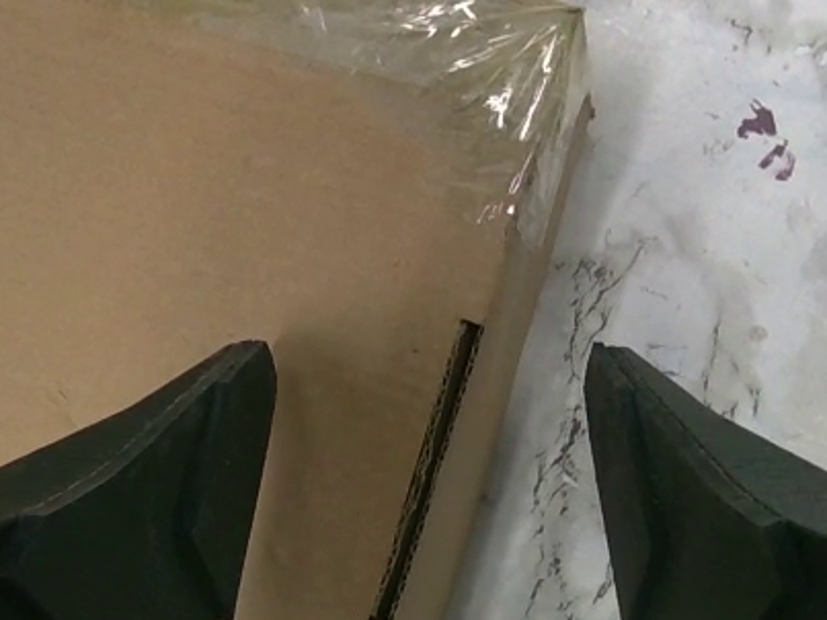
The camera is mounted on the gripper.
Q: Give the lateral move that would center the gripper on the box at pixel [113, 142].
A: Left 67 mm
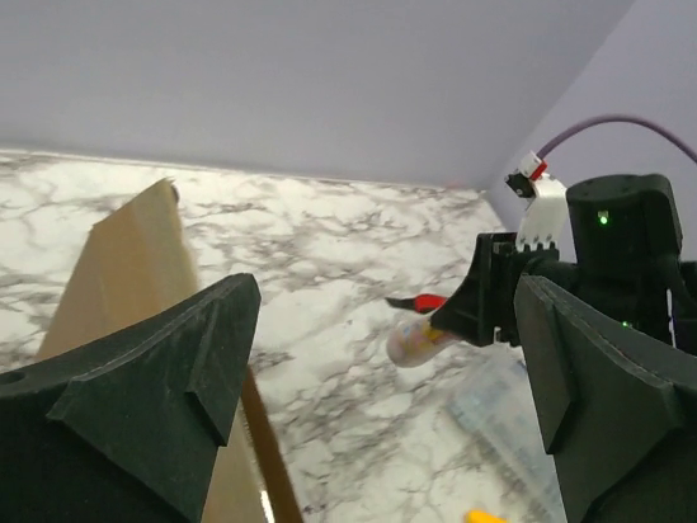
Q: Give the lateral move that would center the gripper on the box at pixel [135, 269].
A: Left 156 mm
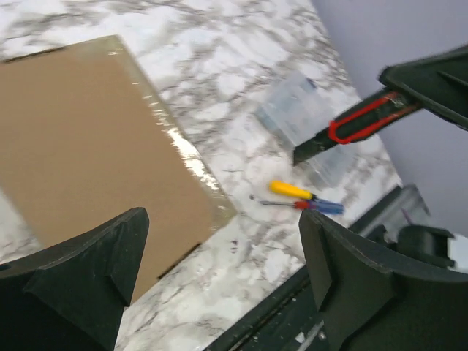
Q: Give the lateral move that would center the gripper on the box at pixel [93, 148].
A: Left 139 mm
